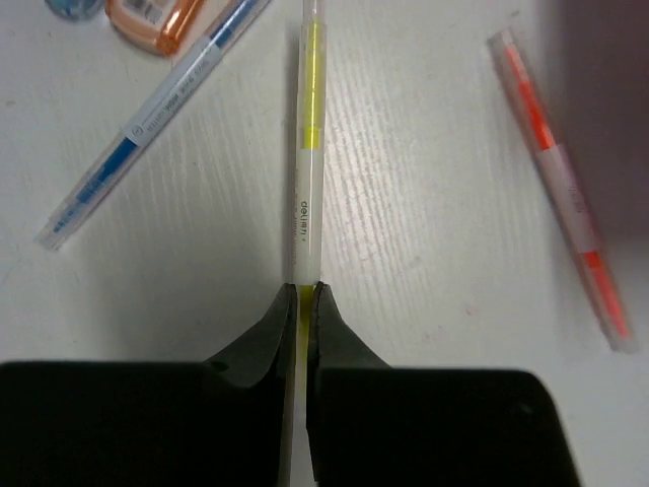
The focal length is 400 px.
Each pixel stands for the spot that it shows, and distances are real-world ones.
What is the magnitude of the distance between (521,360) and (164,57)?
19.9 centimetres

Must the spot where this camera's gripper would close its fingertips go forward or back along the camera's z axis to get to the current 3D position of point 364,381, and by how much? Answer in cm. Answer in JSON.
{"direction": "back", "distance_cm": 11.6}

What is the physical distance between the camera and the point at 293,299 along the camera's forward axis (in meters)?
0.13

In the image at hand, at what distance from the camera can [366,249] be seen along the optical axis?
16.8 cm

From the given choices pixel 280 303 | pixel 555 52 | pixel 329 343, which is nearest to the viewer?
pixel 329 343

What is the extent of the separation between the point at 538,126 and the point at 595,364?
0.11 meters

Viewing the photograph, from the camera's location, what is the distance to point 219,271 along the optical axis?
6.42 inches

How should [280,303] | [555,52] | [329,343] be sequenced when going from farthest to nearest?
[555,52] → [280,303] → [329,343]

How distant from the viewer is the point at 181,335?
0.16 meters

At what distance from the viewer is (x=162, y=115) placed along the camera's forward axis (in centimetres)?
15.5

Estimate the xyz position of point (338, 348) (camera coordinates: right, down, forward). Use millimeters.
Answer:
(3, 22, 87)

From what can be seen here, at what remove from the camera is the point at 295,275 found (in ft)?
0.49

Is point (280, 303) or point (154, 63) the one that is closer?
point (280, 303)

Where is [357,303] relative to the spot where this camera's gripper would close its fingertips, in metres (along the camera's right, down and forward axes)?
(0.020, 0.007, 0.021)

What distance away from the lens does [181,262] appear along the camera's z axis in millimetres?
161

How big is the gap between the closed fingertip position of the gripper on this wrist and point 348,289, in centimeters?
2.6

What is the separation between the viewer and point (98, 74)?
0.15 m

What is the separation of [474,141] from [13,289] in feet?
0.65

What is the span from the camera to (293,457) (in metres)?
0.08

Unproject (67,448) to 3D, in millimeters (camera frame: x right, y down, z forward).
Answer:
(-20, 15, 30)

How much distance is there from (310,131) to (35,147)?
0.11m

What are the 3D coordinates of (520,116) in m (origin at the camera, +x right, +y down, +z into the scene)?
(0.084, -0.057, 0.169)

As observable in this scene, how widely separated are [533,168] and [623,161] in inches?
1.69

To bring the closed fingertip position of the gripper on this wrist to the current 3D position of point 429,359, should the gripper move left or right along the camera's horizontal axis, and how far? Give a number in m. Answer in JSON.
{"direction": "right", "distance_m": 0.053}

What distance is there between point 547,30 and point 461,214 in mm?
87

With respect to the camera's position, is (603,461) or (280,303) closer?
(280,303)

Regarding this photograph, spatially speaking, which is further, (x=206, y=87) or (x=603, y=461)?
(x=603, y=461)
